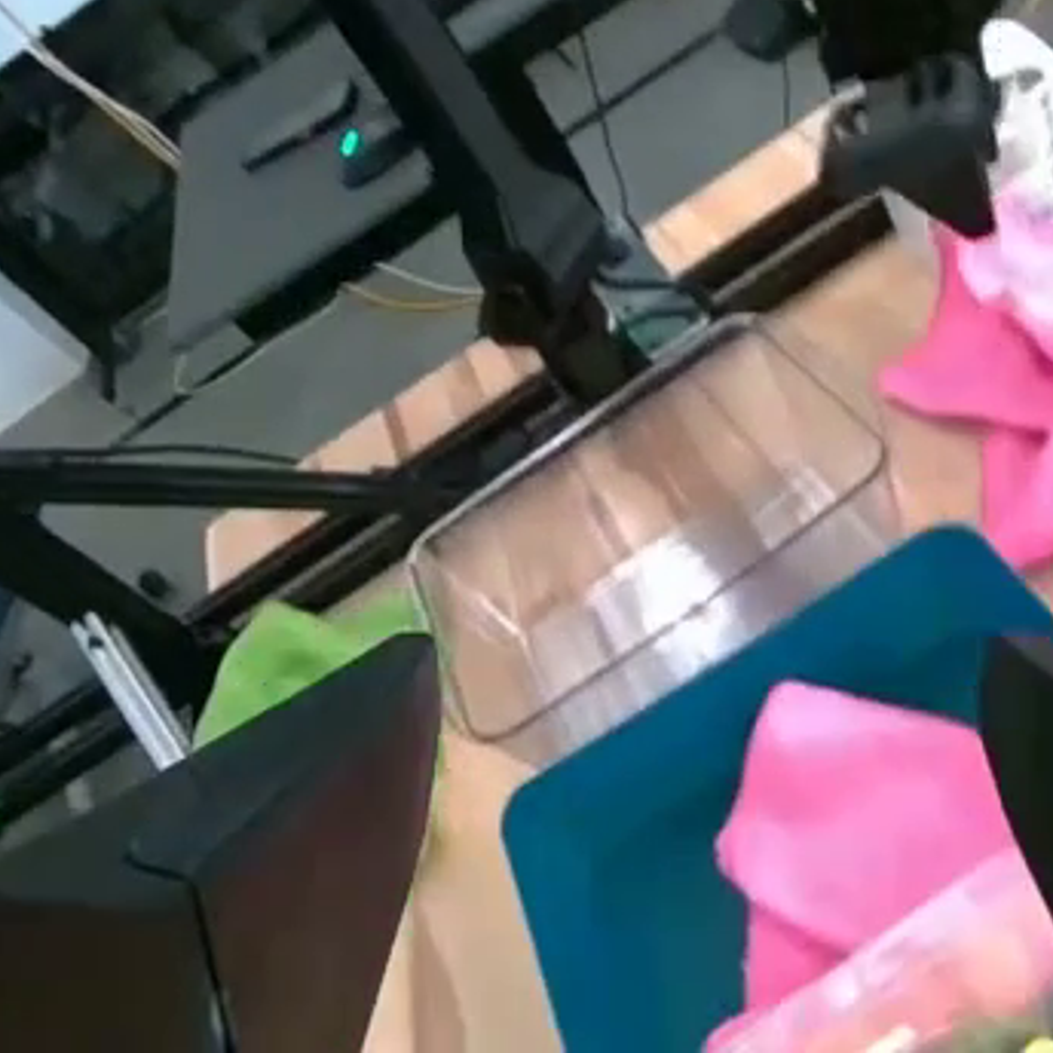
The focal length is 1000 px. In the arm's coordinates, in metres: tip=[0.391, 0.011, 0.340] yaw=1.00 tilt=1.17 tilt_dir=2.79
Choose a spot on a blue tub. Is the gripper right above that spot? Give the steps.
Blue tub: at (641, 809)
Spot straight below the gripper: below the image
Offset right in the image: about -0.173 m
Offset up in the image: about 0.169 m
Image right, in the arm's axes = (cos(yaw), sin(yaw)) = (cos(1.00), sin(1.00)) = (0.540, 0.841)
Image up, in the arm's axes = (-sin(yaw), cos(yaw)) = (-0.841, 0.540)
Move = offset right * image right + offset up * image up = -0.173 * (0.540, 0.841) + 0.169 * (-0.841, 0.540) = (-0.236, -0.054) m
New position = tip + move = (0.391, 0.011) + (-0.236, -0.054) = (0.155, -0.043) m
Distance to move = sqrt((-0.236)^2 + (-0.054)^2) = 0.242 m
Lined up (within 0.02 m)? 0.242 >= 0.02, so no
